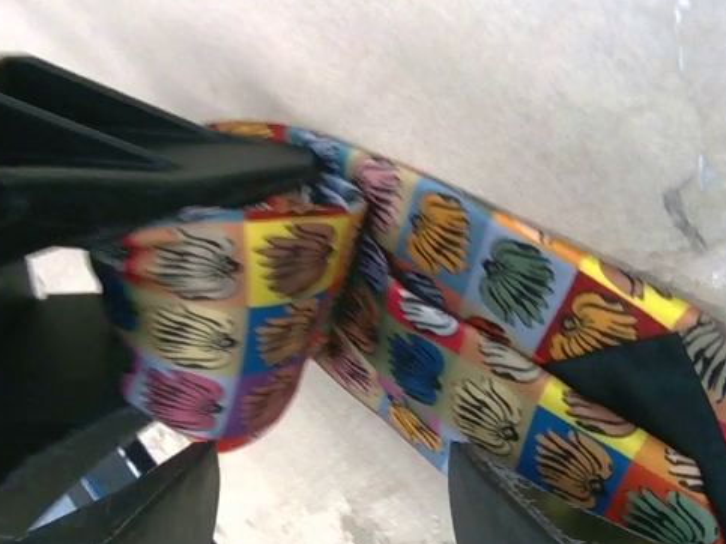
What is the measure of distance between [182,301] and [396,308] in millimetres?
52

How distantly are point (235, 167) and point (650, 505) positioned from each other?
0.367 ft

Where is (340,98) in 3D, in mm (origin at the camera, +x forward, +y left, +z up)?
(162, 6, 43)

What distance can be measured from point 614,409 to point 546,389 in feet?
0.045

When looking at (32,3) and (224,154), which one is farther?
(32,3)

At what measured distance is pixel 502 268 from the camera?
0.141 metres

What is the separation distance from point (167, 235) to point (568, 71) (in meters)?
0.084

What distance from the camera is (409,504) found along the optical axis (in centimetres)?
19.4

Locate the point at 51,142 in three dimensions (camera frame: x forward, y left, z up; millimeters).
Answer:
(141, 68, 29)

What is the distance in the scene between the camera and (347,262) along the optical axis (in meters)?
0.161

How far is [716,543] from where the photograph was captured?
122mm

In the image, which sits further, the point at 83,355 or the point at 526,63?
the point at 83,355

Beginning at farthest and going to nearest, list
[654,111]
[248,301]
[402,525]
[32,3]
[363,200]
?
[32,3], [402,525], [363,200], [248,301], [654,111]

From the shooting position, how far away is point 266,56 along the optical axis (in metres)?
0.175

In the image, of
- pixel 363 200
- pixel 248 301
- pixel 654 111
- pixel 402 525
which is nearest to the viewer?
pixel 654 111

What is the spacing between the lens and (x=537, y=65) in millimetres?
125

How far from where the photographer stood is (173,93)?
0.210 meters

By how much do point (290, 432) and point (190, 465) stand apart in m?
0.109

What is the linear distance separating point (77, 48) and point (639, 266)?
8.62 inches

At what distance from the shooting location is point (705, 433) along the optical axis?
0.121 metres

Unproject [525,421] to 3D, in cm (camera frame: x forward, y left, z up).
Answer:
(14.1, -3.5, -3.2)

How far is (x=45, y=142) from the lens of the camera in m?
0.141

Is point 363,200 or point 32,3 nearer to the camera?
point 363,200
